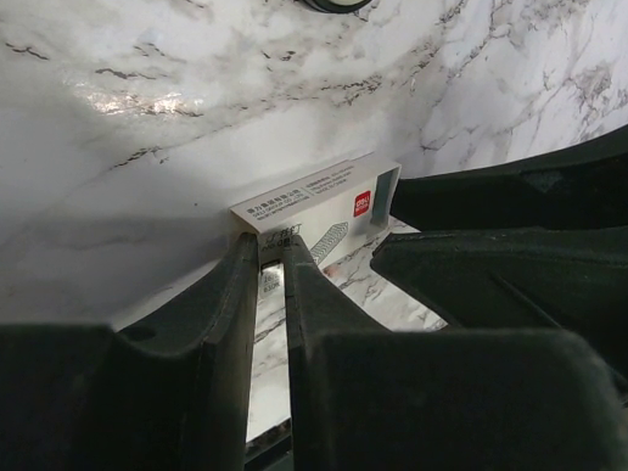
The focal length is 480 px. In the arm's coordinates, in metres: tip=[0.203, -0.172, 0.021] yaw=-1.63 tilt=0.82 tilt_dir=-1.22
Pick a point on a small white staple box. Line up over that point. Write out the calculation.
Small white staple box: pixel (338, 206)
Spot straight below the gripper: (271, 244)
Error right in the picture ~ 0.026 m
Error up in the picture ~ 0.005 m
Picture right, in the arm's axes = (cos(yaw), sin(yaw)) = (cos(-1.63), sin(-1.63)) = (-0.059, -0.998)
Picture up, in the arm's axes = (-sin(yaw), cos(yaw)) = (0.998, -0.059)
Move = error right * picture right + error up * picture up = 0.026 * (-0.059, -0.998) + 0.005 * (0.998, -0.059) = (0.003, -0.026) m
New position = tip + move = (0.203, -0.172) + (0.003, -0.026) = (0.206, -0.198) m
Distance to move = sqrt(0.003**2 + (-0.026)**2) = 0.026 m
Lined up to begin with (within 0.02 m)? 0.026 >= 0.02, so no
